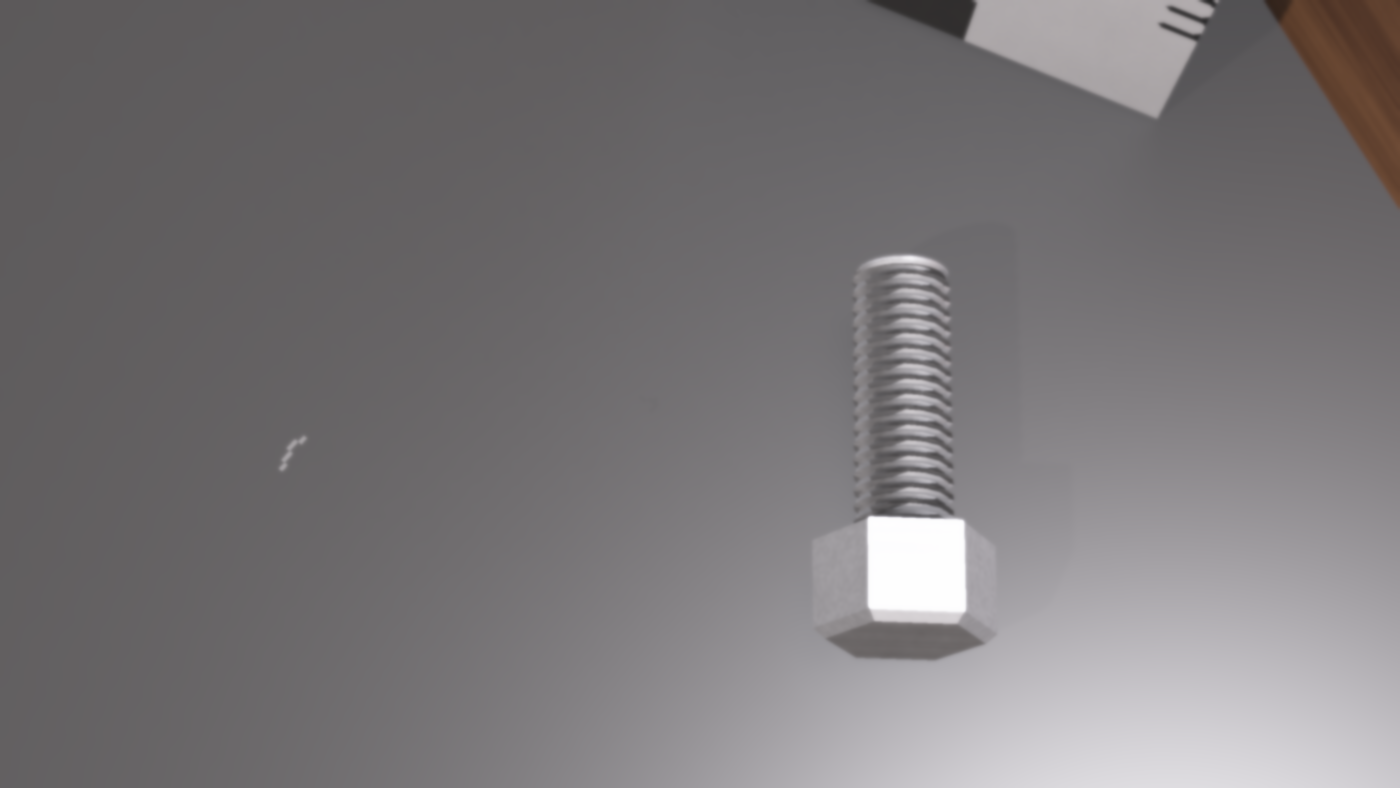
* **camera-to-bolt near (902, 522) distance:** 0.43 metres
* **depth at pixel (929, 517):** 0.43 metres
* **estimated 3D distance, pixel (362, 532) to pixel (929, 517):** 0.09 metres
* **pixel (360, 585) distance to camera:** 0.44 metres
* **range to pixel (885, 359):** 0.44 metres
